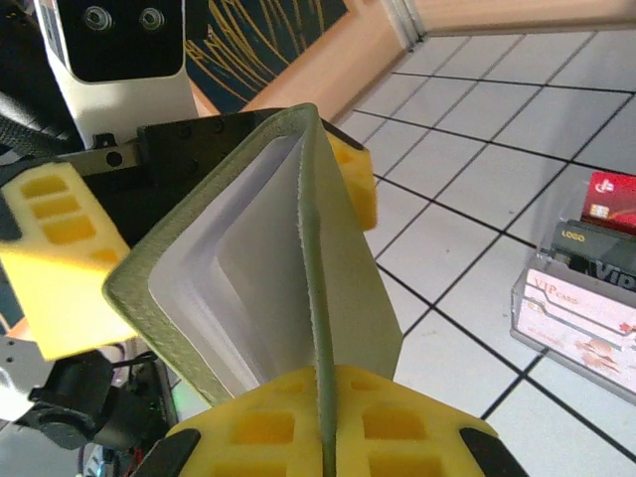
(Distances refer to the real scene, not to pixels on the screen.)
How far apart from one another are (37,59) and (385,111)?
53.6cm

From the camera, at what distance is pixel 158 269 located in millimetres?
87

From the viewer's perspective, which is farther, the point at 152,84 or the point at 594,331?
the point at 594,331

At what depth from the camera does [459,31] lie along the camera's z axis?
0.680 meters

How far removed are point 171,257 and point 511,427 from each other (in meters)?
0.287

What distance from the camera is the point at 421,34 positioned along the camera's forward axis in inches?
30.44

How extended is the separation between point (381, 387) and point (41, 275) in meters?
0.082

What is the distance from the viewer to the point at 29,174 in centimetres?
11.5

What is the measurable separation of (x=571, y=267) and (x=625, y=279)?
0.033m

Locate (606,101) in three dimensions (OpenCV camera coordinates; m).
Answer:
(0.302, -0.147, 0.406)

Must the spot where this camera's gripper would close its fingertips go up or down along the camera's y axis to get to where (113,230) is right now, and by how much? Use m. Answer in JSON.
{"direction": "up", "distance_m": 0.038}

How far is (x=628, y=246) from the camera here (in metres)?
0.252

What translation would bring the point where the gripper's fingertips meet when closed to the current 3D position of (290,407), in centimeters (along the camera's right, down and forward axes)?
(-0.7, -0.5, -2.3)

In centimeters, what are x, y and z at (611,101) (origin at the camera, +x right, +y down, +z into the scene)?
(30.4, -14.5, 40.1)

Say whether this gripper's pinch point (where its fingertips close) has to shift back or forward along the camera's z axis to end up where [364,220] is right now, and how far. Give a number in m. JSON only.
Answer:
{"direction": "forward", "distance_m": 0.056}

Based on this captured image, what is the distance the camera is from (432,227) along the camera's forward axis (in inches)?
17.08

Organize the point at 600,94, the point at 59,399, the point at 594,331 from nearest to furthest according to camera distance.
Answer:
the point at 594,331, the point at 59,399, the point at 600,94

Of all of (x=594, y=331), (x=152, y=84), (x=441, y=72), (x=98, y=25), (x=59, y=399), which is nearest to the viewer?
(x=98, y=25)

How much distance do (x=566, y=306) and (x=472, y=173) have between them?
0.721ft

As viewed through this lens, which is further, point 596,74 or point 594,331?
point 596,74

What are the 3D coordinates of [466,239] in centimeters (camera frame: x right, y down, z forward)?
(15.1, -0.3, 39.8)

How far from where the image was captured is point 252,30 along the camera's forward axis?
0.663 metres

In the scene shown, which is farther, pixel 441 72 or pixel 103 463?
pixel 441 72

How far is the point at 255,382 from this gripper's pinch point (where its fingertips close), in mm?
18

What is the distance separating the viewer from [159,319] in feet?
0.300

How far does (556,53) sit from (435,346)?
0.416 m

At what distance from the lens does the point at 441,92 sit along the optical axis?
586mm
